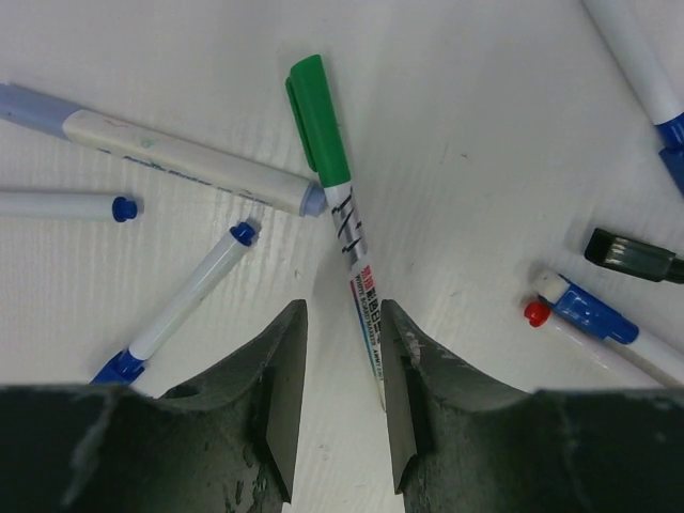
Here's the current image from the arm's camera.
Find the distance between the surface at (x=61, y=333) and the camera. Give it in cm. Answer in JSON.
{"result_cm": 17.4}
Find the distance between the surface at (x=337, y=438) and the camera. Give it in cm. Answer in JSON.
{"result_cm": 18.0}
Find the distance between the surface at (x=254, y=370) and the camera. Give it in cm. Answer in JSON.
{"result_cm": 8.5}
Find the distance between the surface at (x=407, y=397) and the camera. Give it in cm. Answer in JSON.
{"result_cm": 7.9}
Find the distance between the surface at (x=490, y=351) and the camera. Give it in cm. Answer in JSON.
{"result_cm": 16.5}
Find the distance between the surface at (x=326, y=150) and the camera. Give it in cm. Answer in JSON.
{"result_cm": 13.9}
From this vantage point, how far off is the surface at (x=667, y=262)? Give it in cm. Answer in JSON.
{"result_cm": 14.0}
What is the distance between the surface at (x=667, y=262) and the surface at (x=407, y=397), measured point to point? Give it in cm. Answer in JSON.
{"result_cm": 11.7}
